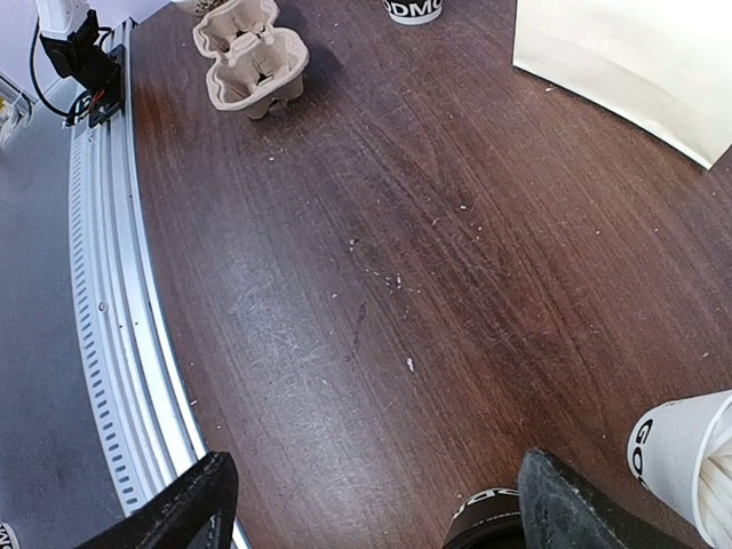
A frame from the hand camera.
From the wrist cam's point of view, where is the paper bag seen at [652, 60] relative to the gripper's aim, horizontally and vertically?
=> 0.211 m right, 0.150 m up
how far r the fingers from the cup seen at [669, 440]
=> 0.178 m
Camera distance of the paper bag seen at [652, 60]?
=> 0.211 m
